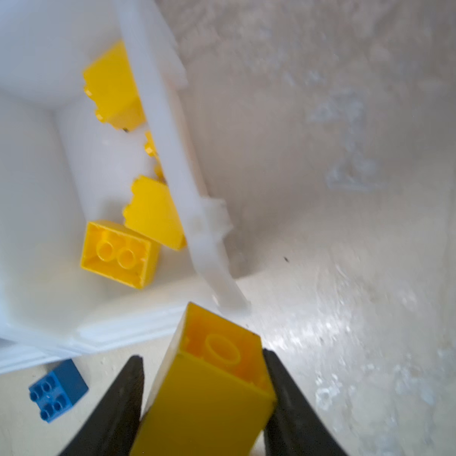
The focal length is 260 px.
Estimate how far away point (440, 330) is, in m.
0.152
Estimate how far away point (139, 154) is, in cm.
18.8
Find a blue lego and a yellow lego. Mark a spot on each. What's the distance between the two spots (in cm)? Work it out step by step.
Blue lego: pixel (57, 391), depth ≈ 20.5 cm
Yellow lego: pixel (211, 401), depth ≈ 7.3 cm
Offset across the image ≈ 14.1 cm
Depth offset = 20.5 − 7.3 = 13.2 cm
Distance = √(offset across the image² + depth offset²) = √(14.1² + 13.2²) = 19.3 cm
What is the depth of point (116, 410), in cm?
6.8
